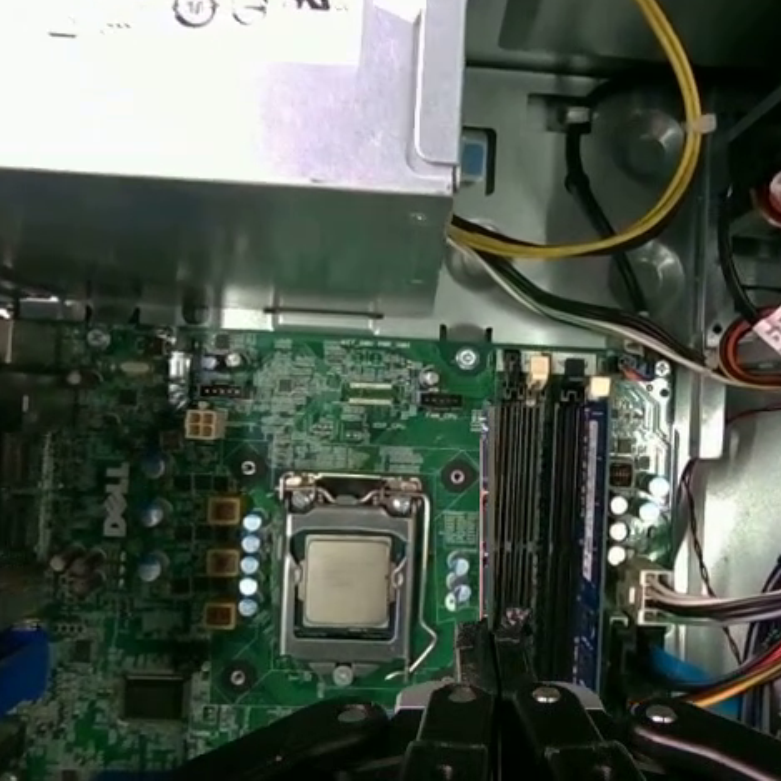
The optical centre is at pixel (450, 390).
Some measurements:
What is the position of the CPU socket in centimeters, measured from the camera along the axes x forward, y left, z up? (23.3, 3.5, -6.0)
